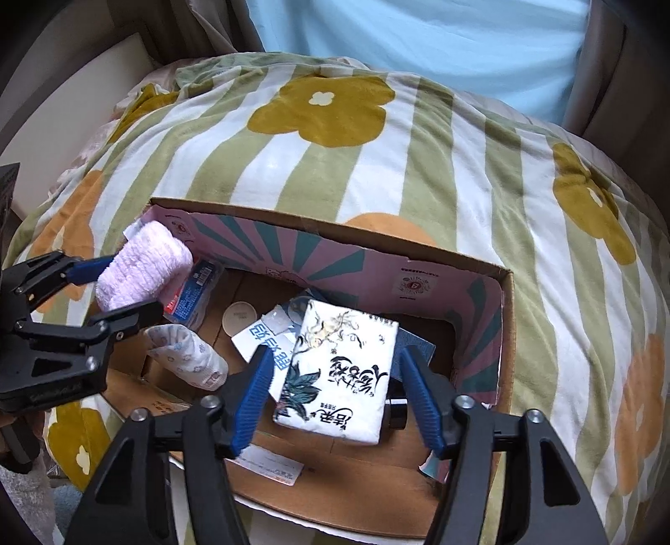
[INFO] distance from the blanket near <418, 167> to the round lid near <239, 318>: 28.1 cm.
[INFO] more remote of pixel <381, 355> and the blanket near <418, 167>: The blanket near <418, 167>.
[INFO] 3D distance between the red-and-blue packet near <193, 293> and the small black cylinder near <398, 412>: 20.9 cm.
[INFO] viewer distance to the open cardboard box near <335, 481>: 12.4 cm.
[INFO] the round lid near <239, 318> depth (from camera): 21.1 cm.
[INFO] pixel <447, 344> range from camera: 20.9 cm.
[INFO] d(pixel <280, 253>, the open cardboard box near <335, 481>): 16.8 cm.
